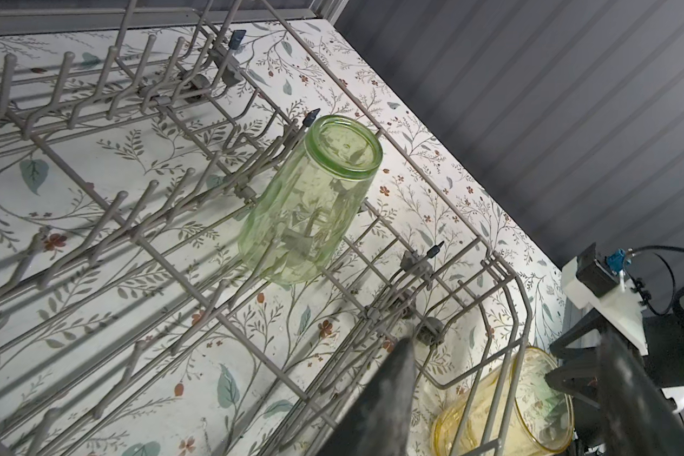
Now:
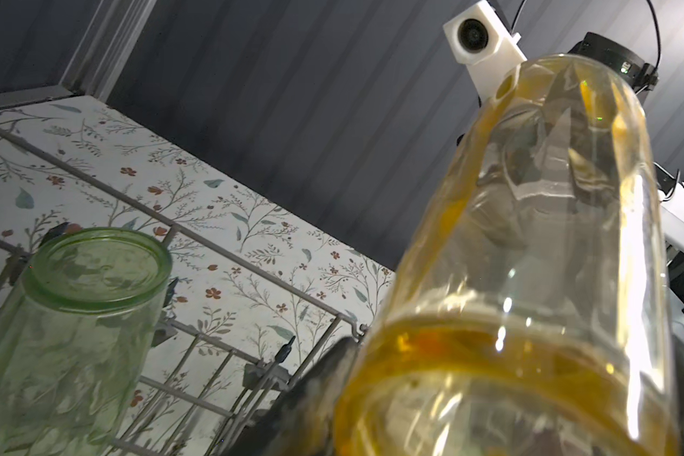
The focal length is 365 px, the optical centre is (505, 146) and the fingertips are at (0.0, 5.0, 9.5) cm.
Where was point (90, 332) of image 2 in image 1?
[325, 190]
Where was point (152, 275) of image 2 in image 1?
[369, 160]
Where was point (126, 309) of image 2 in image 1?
[353, 178]
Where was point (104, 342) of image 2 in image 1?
[329, 200]
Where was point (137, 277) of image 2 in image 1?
[359, 159]
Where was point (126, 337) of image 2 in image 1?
[347, 201]
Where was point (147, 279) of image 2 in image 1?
[365, 162]
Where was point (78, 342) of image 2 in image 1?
[319, 194]
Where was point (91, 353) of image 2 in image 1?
[323, 204]
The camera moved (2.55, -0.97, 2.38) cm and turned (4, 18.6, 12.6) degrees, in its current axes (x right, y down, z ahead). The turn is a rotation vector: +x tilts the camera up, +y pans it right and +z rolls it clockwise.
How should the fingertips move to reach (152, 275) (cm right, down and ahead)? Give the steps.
Same point in image 1: (369, 160)
Lens distortion: small
With the camera's turn undone = (369, 160) rotated by (-4, -18.6, -12.6) degrees = (220, 242)
Parallax in x = 220 - 152 = 68 px
Pixels from centre = 220 - 505 = -285 px
Depth = (focal length * move right - pixels from centre * move ahead) / parallax = (365 * 2.55 - (-285) * 2.38) / 68 = (930.75 - (-678.3)) / 68 = 1609.05 / 68 = 23.7 cm
Right of the camera ~ -23.1 cm
Down from the camera ~ 7.9 cm
From the fingertips = (right, down, depth) - fingertips = (-23.1, 7.9, 23.7) - (0.0, 5.0, 9.5) = (-23.1, 2.9, 14.2) cm
Would closing now pinch that exact spot? no
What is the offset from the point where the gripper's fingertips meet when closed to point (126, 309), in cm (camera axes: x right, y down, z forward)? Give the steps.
Same point in image 1: (353, 178)
Lens distortion: small
With the camera's turn undone = (353, 178) rotated by (-4, -18.6, -12.6) degrees = (201, 269)
Parallax in x = 201 - 126 = 75 px
Pixels from centre = 201 - 505 = -304 px
Depth = (focal length * move right - pixels from centre * move ahead) / parallax = (365 * 2.55 - (-304) * 2.38) / 75 = (930.75 - (-723.52)) / 75 = 1654.27 / 75 = 22.1 cm
Right of the camera ~ -23.1 cm
Down from the camera ~ 9.2 cm
From the fingertips = (right, down, depth) - fingertips = (-23.1, 9.2, 22.1) - (0.0, 5.0, 9.5) = (-23.1, 4.2, 12.6) cm
Would closing now pinch that exact spot? no
